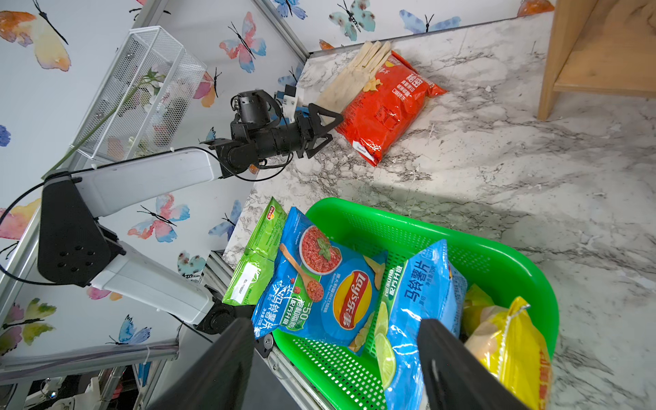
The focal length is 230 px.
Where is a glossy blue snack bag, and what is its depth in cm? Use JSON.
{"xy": [424, 291], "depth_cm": 21.5}
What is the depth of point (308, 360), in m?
0.37
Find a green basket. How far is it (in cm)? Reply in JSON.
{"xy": [504, 261], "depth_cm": 26.6}
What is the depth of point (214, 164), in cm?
37.4
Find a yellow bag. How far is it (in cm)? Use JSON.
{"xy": [506, 343], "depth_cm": 16.0}
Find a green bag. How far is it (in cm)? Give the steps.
Pixel: (254, 271)
Edges: (238, 305), (283, 211)
Size in the image = sqrt((283 - 238)^2 + (305 - 211)^2) = 104 px
Real size: about 15.5 cm
Depth = focal length * real size / size in the image = 230 * 15.5 / 104 = 34.3 cm
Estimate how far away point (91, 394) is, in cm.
94.0
